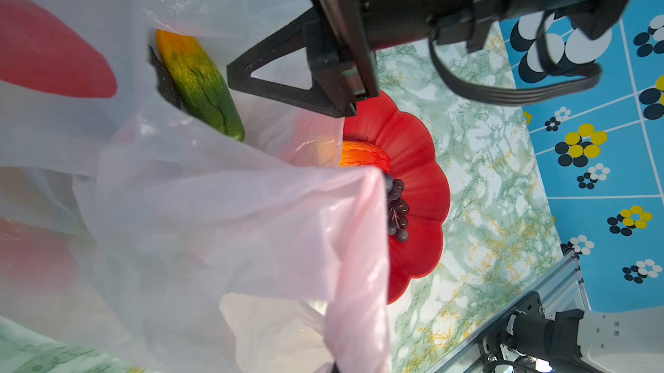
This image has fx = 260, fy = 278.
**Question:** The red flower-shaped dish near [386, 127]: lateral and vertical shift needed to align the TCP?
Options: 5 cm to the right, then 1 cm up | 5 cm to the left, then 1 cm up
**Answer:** 5 cm to the right, then 1 cm up

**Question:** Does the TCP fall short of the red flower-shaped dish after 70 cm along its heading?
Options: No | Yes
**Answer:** No

